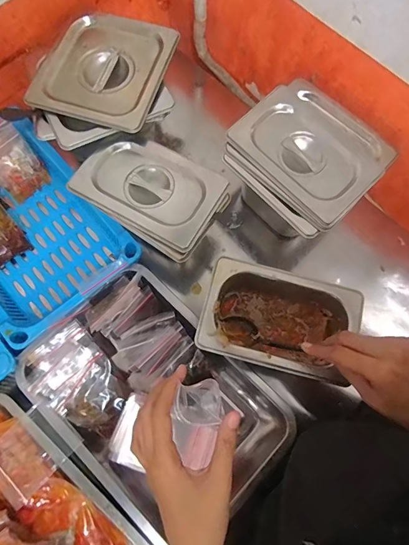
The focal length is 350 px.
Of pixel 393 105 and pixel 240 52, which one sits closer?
pixel 393 105

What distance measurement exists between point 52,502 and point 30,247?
329 millimetres

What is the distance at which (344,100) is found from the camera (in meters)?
0.495

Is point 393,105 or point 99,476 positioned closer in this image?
point 99,476

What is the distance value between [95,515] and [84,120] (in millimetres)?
471

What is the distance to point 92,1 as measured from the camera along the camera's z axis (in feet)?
1.660

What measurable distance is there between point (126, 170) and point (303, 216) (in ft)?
0.750

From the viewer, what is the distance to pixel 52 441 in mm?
405

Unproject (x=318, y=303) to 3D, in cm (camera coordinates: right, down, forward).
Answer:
(14.3, 4.0, 44.0)

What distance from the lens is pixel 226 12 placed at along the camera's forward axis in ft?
1.766

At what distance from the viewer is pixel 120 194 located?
0.433 metres

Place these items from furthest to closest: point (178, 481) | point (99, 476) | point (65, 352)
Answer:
1. point (65, 352)
2. point (99, 476)
3. point (178, 481)

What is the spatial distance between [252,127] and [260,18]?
19.4 cm

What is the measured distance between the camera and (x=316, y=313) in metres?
0.455

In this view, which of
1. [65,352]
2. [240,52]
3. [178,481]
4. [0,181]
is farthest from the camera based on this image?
[240,52]

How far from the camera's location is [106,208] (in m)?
0.421

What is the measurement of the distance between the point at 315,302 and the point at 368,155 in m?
0.198

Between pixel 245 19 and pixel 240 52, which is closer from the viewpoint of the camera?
pixel 245 19

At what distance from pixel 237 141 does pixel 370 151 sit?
17.1cm

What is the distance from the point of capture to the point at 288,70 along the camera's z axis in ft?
1.746

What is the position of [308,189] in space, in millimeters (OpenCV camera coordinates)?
(128, -103, 432)

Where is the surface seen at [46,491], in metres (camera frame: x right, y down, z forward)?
(-0.180, 0.250, 0.399)

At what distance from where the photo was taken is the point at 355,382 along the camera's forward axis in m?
0.336
